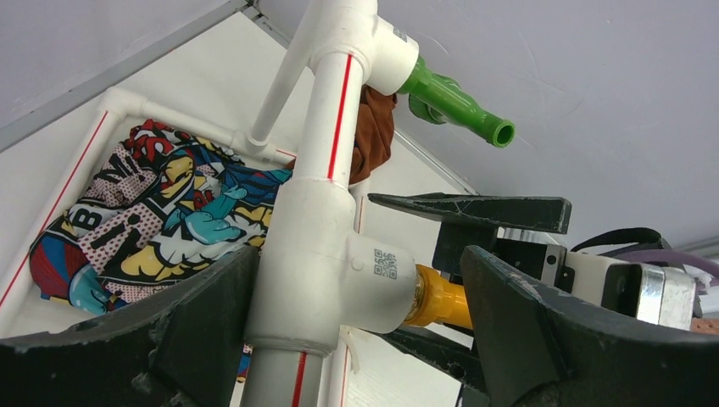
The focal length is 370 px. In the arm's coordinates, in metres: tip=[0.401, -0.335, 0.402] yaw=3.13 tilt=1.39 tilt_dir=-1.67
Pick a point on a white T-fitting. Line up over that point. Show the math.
White T-fitting: at (313, 254)
Where the gripper would land: (359, 250)
Gap right in the picture: about -0.022 m
Gap up in the picture: about -0.008 m
Picture right, in the arm's axes = (cos(yaw), sin(yaw)) = (cos(3.13), sin(3.13)) = (-1.000, 0.012)
Picture up, in the arm's axes = (-sin(yaw), cos(yaw)) = (-0.012, -1.000)
Move = gap right * picture right + gap up * picture up = -0.022 * (-1.000, 0.012) + (-0.008) * (-0.012, -1.000) = (0.022, 0.008) m
New position = tip + move = (0.401, -0.335) + (0.022, 0.008) = (0.423, -0.327) m
Length of the move = sqrt(0.022^2 + 0.008^2) = 0.023 m
Lined up already (within 0.02 m)? 0.023 >= 0.02, so no
